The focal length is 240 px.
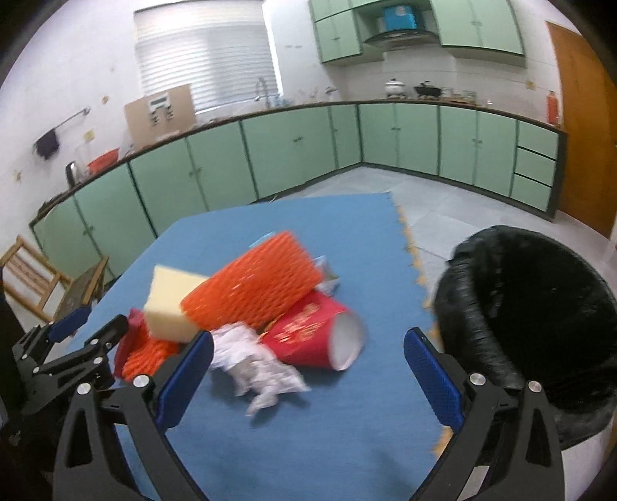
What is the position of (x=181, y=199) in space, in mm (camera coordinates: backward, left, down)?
(-1479, 909, -447)

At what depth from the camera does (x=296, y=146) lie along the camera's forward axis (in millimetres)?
1906

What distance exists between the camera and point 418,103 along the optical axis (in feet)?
5.35

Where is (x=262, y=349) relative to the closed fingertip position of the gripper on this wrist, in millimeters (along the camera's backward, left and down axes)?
(-45, 38, 32)

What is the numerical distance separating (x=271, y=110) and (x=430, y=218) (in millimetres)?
1468

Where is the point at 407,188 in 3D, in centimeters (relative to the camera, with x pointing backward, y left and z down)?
(-186.3, -85.6, -64.4)

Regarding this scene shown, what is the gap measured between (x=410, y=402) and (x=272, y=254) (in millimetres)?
182

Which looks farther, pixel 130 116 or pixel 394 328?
pixel 130 116

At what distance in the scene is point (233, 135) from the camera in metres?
1.53

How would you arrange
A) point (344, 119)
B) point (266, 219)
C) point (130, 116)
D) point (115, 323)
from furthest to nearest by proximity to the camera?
point (344, 119)
point (130, 116)
point (266, 219)
point (115, 323)

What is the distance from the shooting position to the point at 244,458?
13.4 centimetres

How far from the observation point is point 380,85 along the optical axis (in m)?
2.22

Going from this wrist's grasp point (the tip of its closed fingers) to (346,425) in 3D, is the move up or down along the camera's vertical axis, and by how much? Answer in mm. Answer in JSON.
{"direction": "down", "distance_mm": 90}

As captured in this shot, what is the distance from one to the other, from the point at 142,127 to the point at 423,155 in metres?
2.43

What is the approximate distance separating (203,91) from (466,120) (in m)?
2.33

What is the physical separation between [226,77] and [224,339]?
8.161 feet

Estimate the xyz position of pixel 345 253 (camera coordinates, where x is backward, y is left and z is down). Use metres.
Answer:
(-0.332, -0.051, -0.013)

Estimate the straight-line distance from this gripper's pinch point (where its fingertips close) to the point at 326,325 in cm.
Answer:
5.5

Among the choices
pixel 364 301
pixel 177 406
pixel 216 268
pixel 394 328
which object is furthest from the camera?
pixel 216 268

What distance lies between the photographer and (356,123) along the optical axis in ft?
7.38

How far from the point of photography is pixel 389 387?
0.17 meters

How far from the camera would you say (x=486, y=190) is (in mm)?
1568

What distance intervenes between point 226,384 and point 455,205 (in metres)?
1.84

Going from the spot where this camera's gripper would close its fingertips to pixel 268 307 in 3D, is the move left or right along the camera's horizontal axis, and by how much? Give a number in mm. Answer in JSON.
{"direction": "left", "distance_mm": 38}

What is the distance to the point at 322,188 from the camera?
2.07m

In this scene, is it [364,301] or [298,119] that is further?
[298,119]

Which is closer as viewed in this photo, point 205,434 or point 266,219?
point 205,434
